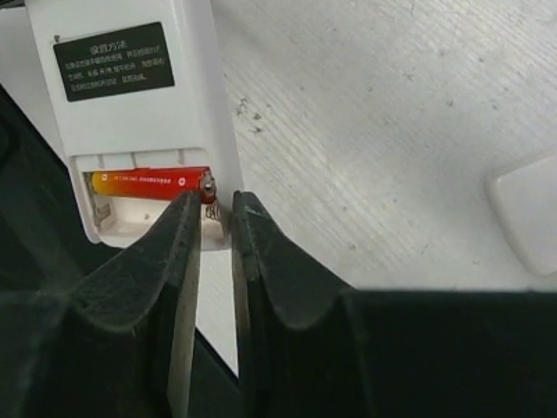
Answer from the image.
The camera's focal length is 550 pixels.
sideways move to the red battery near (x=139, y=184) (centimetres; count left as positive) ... 2
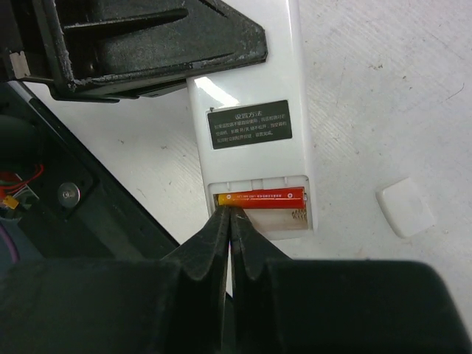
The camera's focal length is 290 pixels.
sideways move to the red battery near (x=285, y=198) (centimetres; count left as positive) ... -3
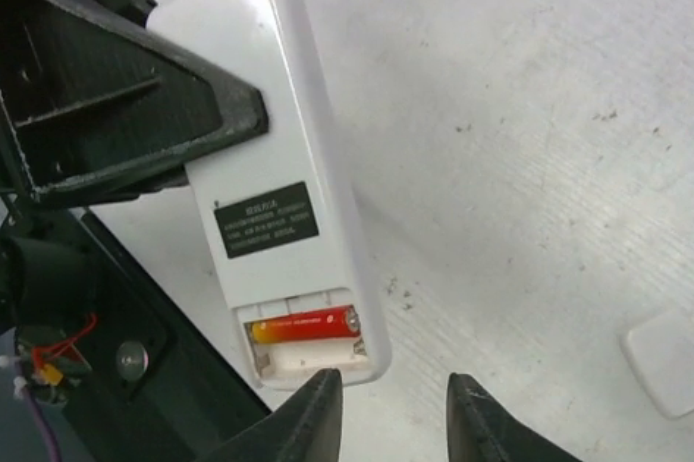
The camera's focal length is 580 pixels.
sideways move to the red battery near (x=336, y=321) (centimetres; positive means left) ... 2
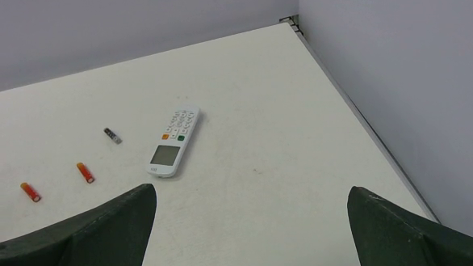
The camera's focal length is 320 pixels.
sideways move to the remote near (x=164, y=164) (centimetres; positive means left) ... 13
